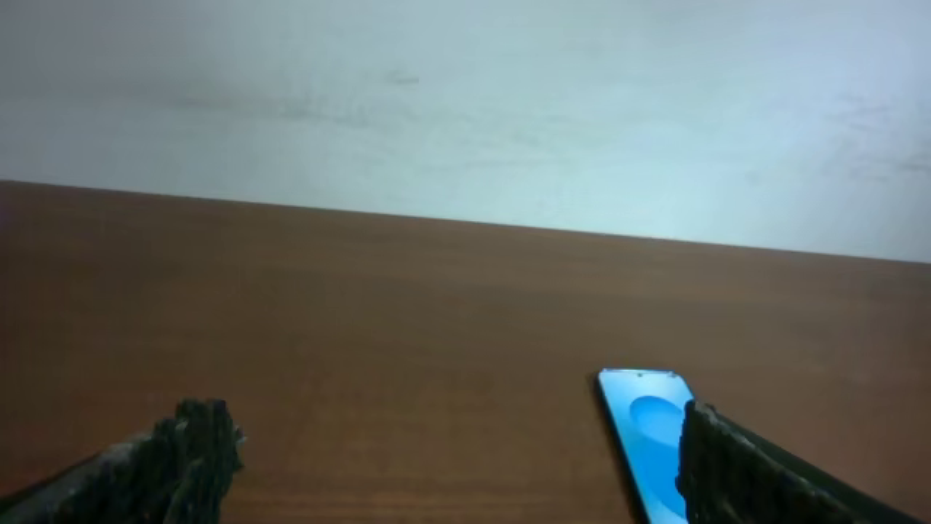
Question: Does reaching the phone at pixel (x=648, y=395) mean moving the hand left or right?
Answer: The phone at pixel (x=648, y=395)? right.

Question: How far past the fingertips, in the pointing direction, is the phone at pixel (x=648, y=395)? Give it in m.
Answer: 0.216 metres ahead.

